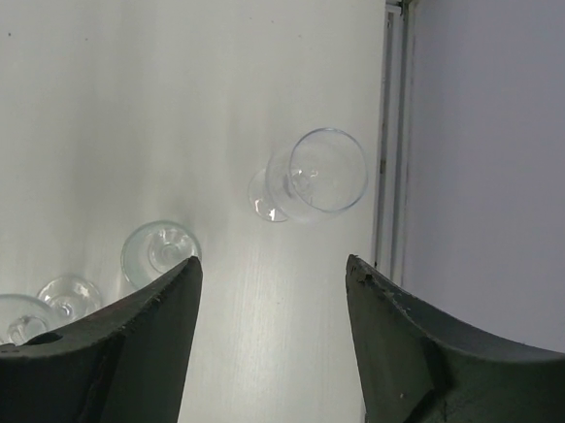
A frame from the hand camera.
1. From where this photo was taken, how far away is the spot at pixel (x=356, y=216)? Roughly is fine. Tell me briefly.
0.49 meters from the camera.
2. What's the camera depth reading for the spot at pixel (x=21, y=341)? Roughly is fine. Tell me briefly.
Looks like 0.40 meters.
3. What's the z-distance of the spot at pixel (x=288, y=231) from the camera? Roughly is fine. Tell me briefly.
Around 0.47 meters.
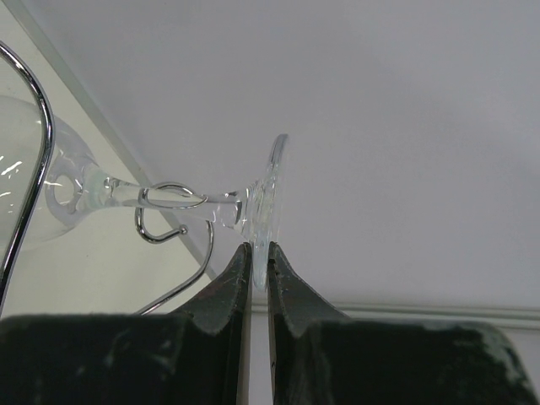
4. From where this photo was taken, how far away is the spot at pixel (x=391, y=77)? Roughly is fine. Tell me briefly.
0.39 meters from the camera.
5. What's the camera depth reading for the spot at pixel (x=300, y=255)? Roughly is fine. Tell me briefly.
Looks like 0.66 meters.
6. What's the z-distance of the spot at pixel (x=163, y=112) from the camera? Roughly is fine. Tell me briefly.
Around 0.50 meters.
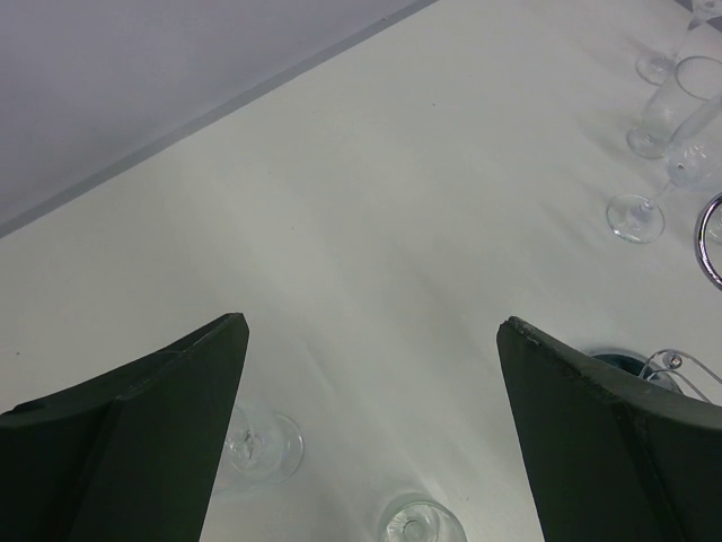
7. From where this photo was taken, how far away is the spot at pixel (x=672, y=477)? Roughly is fine. Tell me briefly.
0.06 meters from the camera.
8. What's the camera depth reading for the spot at pixel (x=175, y=286)? Roughly is fine. Tell me briefly.
Looks like 0.53 meters.
9. What's the z-distance of the spot at pixel (x=412, y=253) from the camera? Roughly is fine. Tell me briefly.
Around 0.54 meters.
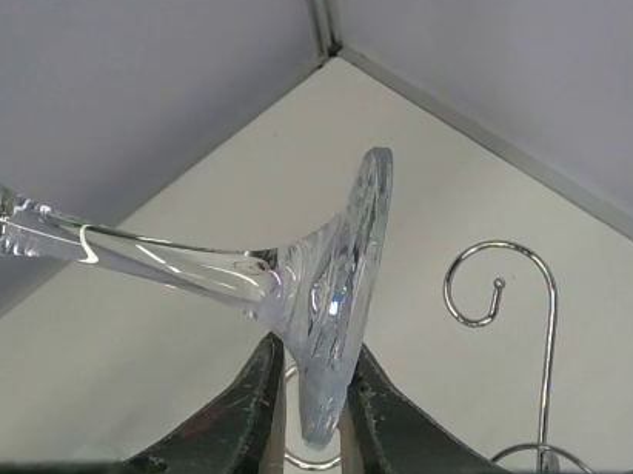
10. From where this photo was taken, how far away is the spot at pixel (x=552, y=31)? Roughly is fine. Tell me briefly.
0.61 meters from the camera.
11. What's the camera depth reading for the spot at pixel (x=185, y=202)? Roughly is fine. Tell me briefly.
Looks like 0.79 meters.
12. What's the z-distance of the spot at pixel (x=621, y=180) from the camera? Roughly is fine. Tell me briefly.
Around 0.66 meters.
